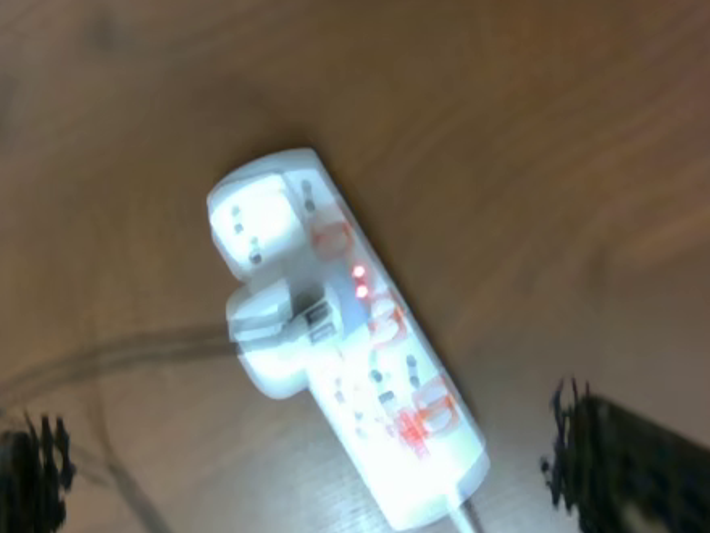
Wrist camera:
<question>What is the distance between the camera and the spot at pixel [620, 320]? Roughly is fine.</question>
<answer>It's roughly 30 centimetres from the lens.</answer>
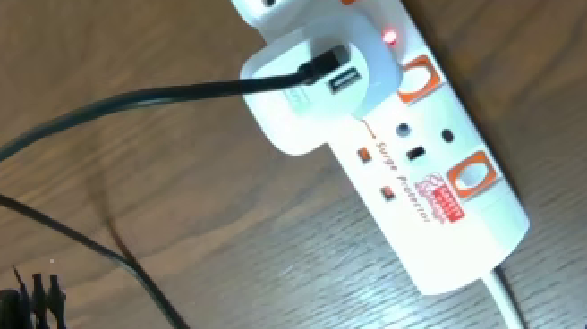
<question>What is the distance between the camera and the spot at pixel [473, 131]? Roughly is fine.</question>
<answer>It's roughly 28 centimetres from the lens.</answer>
